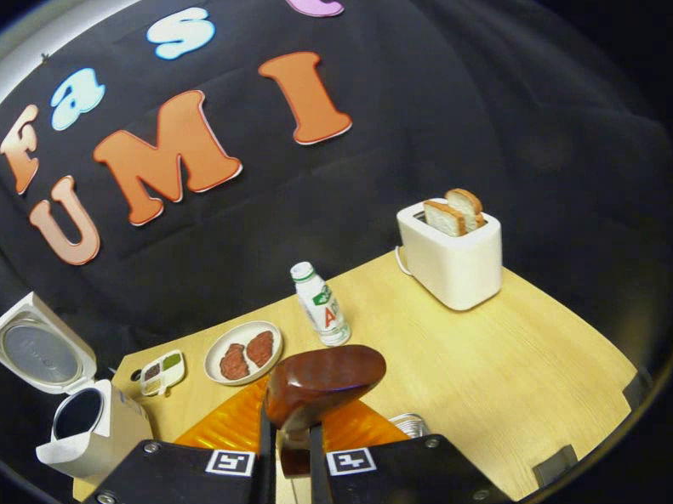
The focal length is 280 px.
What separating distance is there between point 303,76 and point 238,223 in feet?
1.655

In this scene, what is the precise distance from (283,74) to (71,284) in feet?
3.332

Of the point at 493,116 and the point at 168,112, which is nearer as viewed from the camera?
the point at 168,112

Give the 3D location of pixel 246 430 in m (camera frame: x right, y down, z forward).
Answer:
(-0.031, 0.078, 0.079)

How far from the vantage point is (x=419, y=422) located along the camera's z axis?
29.2 cm

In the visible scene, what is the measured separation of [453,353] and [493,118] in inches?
28.83

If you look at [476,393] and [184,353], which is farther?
[184,353]

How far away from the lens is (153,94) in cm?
48.8

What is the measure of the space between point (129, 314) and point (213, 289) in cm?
33.7

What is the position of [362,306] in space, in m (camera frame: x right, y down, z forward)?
(0.062, 0.137, 0.600)

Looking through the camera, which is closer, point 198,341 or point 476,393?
point 476,393

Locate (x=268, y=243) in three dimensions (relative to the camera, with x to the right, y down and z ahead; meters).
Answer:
(-0.190, -0.027, 0.748)

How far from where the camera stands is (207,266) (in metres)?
0.727

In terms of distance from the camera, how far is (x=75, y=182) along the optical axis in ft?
1.610

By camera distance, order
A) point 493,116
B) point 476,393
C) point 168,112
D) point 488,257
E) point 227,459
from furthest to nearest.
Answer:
point 493,116
point 168,112
point 488,257
point 476,393
point 227,459

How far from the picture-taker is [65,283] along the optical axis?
1.886 ft

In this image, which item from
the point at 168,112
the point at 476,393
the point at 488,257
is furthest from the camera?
the point at 168,112

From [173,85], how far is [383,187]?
67.5 centimetres

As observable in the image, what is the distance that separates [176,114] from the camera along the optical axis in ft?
1.756

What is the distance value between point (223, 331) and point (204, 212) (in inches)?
15.33

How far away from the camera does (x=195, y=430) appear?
0.235 ft

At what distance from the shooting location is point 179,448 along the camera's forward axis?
2.13 inches

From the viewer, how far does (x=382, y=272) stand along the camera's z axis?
69.7cm
